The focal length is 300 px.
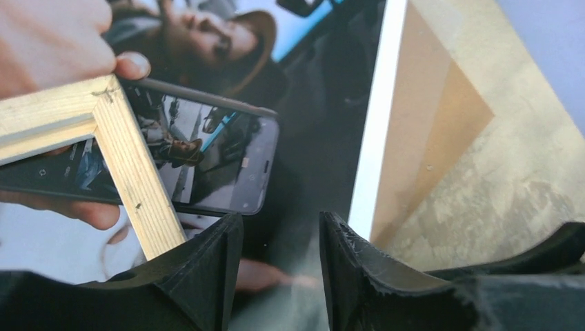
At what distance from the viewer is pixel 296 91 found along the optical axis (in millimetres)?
196

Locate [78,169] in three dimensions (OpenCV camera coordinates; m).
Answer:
(-0.111, 0.000, 0.149)

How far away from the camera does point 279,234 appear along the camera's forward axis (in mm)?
177

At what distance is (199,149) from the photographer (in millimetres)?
170

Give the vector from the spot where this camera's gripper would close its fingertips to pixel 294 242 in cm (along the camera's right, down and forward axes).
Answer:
(0.7, 2.0, 3.1)

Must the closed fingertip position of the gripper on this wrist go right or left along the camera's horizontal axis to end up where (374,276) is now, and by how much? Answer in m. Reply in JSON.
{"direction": "right", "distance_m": 0.026}

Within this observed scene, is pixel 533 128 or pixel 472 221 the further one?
pixel 533 128

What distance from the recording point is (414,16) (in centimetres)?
24.4

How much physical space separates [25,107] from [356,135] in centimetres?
17.7

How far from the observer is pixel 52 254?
139mm

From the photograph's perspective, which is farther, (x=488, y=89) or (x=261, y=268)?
(x=488, y=89)

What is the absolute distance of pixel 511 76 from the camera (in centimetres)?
27.8

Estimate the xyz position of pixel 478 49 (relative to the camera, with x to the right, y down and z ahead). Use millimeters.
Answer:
(166, -108, 268)

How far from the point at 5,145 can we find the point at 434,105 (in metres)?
0.263

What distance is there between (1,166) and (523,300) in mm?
197

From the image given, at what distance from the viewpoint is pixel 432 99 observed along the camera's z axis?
235 mm

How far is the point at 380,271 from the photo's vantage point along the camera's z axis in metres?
0.077

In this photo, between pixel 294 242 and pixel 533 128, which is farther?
pixel 533 128

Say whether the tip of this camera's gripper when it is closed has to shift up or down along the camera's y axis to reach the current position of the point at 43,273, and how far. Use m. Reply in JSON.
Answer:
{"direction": "down", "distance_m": 0.024}

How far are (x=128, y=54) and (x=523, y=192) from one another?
0.320 meters

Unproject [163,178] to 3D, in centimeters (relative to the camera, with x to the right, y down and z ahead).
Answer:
(-7.3, 0.6, 16.1)

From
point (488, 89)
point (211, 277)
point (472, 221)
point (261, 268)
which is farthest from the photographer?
point (488, 89)

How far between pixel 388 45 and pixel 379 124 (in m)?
0.066

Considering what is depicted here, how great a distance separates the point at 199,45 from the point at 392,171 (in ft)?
0.500

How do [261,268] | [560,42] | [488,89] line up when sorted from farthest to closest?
1. [560,42]
2. [488,89]
3. [261,268]

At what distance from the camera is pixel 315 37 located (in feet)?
0.681

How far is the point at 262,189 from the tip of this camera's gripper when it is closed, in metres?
0.034
